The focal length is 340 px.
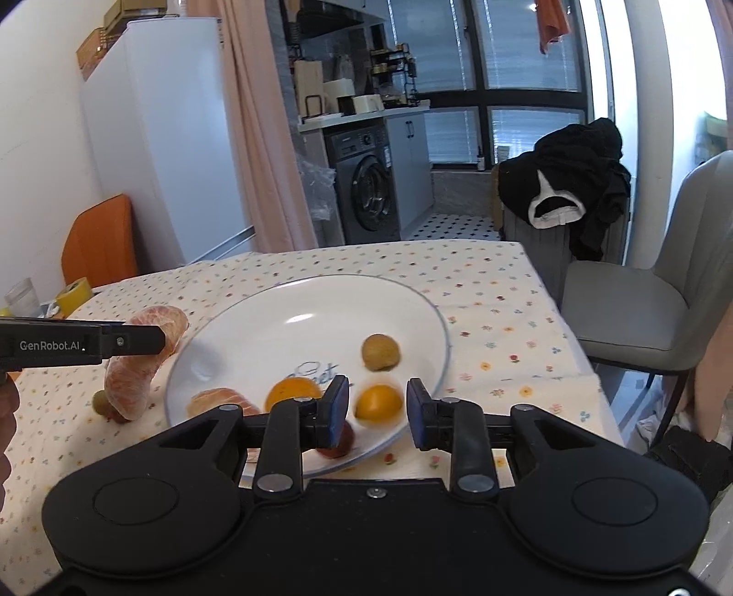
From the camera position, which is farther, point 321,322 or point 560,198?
point 560,198

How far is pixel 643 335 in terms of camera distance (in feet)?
2.071

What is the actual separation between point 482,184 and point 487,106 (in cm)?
63.0

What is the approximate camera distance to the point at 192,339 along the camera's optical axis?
10.29 inches

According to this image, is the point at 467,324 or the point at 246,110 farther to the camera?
the point at 246,110

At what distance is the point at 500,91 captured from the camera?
2.084 metres

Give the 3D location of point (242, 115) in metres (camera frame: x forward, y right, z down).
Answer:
(1.031, -0.482, -0.676)

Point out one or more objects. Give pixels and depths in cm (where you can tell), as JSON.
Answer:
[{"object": "brown longan", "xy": [380, 351], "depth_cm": 23.7}, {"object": "plate", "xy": [426, 317], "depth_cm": 24.6}, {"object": "small orange fruit", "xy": [379, 402]}, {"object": "red fruit", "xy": [343, 444]}, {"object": "small green fruit", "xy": [98, 402], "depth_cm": 23.1}]

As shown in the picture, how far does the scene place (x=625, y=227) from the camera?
2.921ft

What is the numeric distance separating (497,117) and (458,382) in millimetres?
2651

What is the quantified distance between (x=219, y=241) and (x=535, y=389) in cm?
114.7

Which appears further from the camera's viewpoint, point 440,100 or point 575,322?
point 440,100

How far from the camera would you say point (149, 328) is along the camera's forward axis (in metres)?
0.178

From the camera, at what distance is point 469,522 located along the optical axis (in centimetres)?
4.7

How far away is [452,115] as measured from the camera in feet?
7.877

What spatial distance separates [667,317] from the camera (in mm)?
654

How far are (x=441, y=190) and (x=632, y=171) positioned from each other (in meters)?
1.901

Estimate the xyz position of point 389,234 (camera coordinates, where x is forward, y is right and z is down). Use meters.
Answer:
(2.130, 0.083, -0.431)
